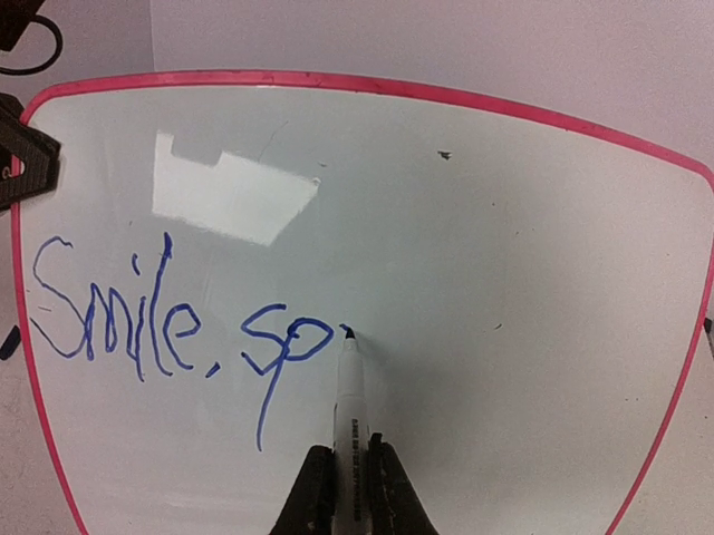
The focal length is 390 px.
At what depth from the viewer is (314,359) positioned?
0.468 feet

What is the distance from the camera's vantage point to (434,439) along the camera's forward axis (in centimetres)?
15.0

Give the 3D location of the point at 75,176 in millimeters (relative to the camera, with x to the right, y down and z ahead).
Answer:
(-112, -38, 128)

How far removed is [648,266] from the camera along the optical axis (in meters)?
0.14

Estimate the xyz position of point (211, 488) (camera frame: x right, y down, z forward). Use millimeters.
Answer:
(-66, 105, 155)

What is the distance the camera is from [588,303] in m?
0.14

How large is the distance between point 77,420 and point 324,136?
17.8 cm

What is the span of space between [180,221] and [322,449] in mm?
95

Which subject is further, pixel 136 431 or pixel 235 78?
pixel 136 431

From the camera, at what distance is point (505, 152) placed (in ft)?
0.42

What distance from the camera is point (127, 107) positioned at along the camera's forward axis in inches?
4.84

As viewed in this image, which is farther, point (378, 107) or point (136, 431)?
point (136, 431)

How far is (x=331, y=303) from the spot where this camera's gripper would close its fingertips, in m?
0.06

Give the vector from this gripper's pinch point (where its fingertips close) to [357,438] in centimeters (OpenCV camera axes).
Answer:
(0.0, -0.7, 0.0)

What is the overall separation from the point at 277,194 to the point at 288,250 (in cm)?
2.0

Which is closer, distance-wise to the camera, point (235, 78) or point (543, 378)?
point (235, 78)

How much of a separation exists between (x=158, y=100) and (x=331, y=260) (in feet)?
0.29

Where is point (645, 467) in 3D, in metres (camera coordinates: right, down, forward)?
(0.176, 0.118, 0.160)

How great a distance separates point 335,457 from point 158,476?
4.92 inches

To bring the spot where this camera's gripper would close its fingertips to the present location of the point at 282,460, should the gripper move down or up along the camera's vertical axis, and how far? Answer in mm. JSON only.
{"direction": "down", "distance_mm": 32}

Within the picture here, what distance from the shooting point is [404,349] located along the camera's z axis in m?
0.14

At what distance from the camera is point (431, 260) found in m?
0.14

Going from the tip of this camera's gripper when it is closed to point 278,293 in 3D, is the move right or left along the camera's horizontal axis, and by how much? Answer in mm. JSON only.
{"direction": "left", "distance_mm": 28}

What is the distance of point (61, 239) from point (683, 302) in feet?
0.96

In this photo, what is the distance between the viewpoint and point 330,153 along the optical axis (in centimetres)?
12.9
